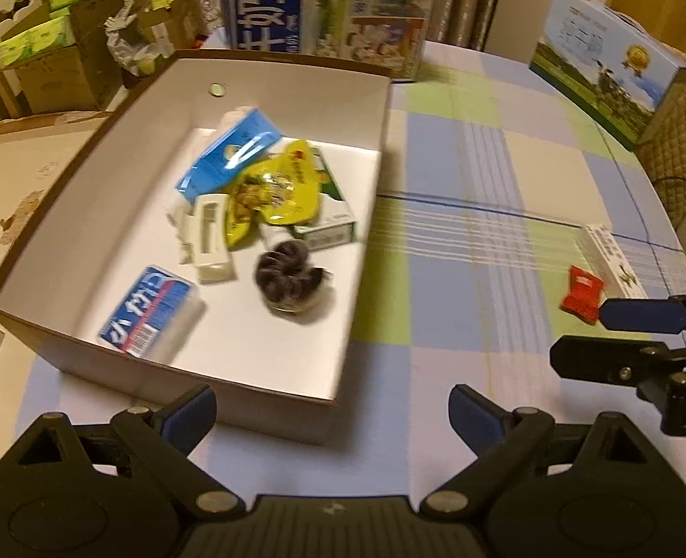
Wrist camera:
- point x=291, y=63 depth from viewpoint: 14.7 inches
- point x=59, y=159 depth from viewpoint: 32.6 inches
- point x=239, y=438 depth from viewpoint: 10.6 inches
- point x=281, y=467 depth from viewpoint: 10.3 inches
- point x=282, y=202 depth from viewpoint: 13.9 inches
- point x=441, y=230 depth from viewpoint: 15.9 inches
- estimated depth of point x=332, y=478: 10.2 inches
